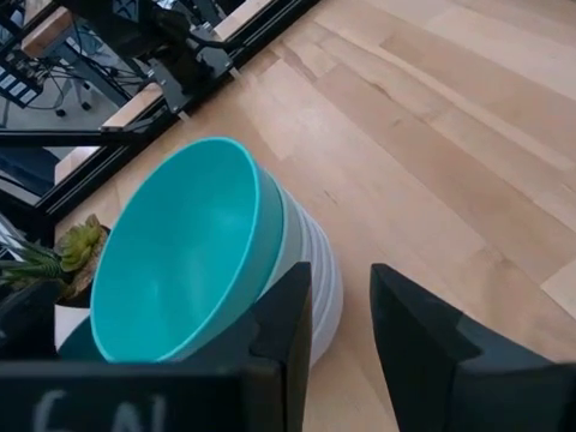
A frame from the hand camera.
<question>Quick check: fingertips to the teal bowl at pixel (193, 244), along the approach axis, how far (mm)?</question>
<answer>The axial distance from the jaws to the teal bowl at pixel (193, 244) is 168 millimetres.</answer>
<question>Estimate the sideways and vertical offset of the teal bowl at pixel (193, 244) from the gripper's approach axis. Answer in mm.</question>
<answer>The sideways and vertical offset from the gripper's axis to the teal bowl at pixel (193, 244) is 98 millimetres to the left and 67 millimetres down.</answer>
